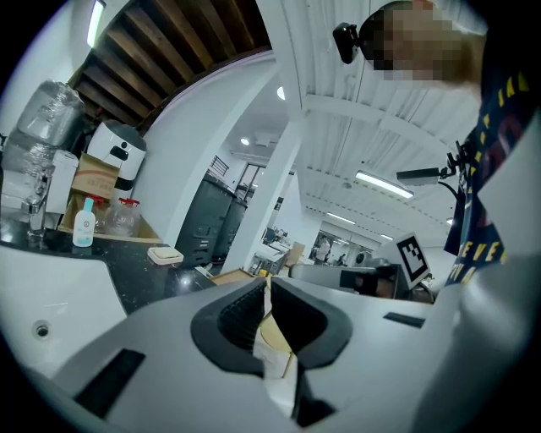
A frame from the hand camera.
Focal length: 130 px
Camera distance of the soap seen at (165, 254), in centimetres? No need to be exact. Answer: ~37cm
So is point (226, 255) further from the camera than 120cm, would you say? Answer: yep
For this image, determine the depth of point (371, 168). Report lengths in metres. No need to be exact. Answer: ~2.02m
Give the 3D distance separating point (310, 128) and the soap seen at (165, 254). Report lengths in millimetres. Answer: ~2486mm
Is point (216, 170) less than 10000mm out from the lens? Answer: yep
